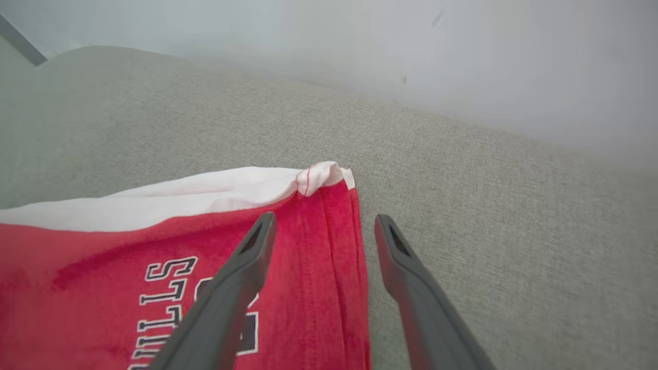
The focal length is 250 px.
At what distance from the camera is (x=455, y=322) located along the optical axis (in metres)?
0.063

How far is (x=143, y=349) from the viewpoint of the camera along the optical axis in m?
0.118

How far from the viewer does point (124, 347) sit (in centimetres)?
11.8

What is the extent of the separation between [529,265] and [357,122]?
0.517 ft

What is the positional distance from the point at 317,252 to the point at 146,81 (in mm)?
291

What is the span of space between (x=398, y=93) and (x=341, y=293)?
36.0 centimetres

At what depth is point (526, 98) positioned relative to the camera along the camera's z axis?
31.5 centimetres

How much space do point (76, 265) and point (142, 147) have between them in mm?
110

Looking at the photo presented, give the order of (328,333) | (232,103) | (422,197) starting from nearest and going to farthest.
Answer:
(328,333)
(422,197)
(232,103)

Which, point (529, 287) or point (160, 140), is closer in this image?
point (529, 287)

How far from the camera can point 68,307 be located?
0.129 m

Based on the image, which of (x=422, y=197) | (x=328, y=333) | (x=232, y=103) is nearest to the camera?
(x=328, y=333)

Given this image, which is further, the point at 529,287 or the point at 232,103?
the point at 232,103

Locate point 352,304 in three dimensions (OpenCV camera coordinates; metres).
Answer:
(0.013, 0.061, 0.128)

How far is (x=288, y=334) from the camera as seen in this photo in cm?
11.9

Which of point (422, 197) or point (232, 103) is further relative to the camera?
point (232, 103)

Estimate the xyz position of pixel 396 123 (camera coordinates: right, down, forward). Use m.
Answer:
(0.060, -0.053, 0.221)

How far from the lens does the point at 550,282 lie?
0.137 metres

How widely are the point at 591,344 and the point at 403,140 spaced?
0.535 ft

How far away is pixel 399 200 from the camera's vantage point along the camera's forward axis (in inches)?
6.76

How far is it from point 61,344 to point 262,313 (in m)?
0.104

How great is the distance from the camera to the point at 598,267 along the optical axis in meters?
0.140

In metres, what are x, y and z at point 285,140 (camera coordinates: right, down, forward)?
(-0.035, -0.036, 0.209)
